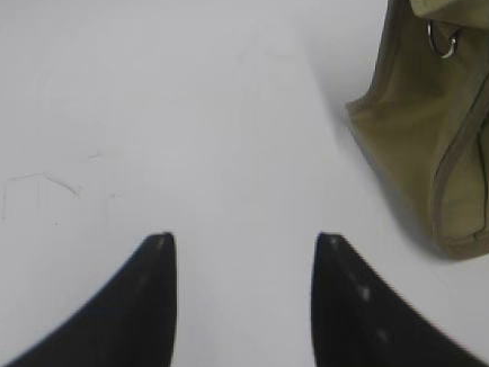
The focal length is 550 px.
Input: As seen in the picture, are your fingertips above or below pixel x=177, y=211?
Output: The fingertips appear below pixel x=177, y=211 in the picture.
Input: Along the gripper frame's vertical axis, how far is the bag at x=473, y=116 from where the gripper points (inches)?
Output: Move 1.2 inches down.
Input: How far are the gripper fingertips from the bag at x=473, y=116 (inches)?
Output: It measures 9.4 inches.
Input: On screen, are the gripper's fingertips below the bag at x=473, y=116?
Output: Yes.
